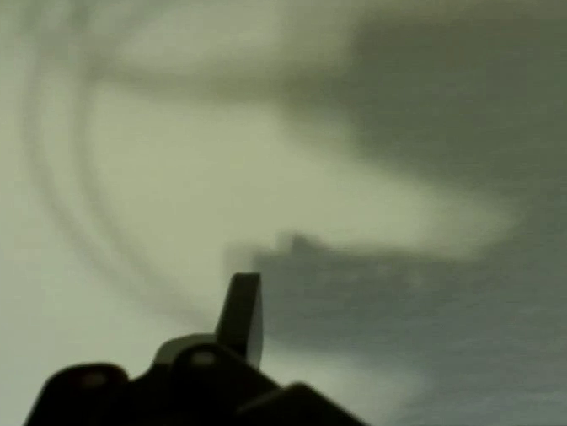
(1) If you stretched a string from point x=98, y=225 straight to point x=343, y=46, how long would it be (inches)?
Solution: 5.3 in
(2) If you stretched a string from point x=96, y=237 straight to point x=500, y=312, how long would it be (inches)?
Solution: 7.0 in
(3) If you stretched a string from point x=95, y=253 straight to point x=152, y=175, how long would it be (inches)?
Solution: 1.9 in
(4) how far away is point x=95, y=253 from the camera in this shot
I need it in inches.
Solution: 11.2 in
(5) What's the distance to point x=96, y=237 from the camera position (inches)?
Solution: 11.1 in
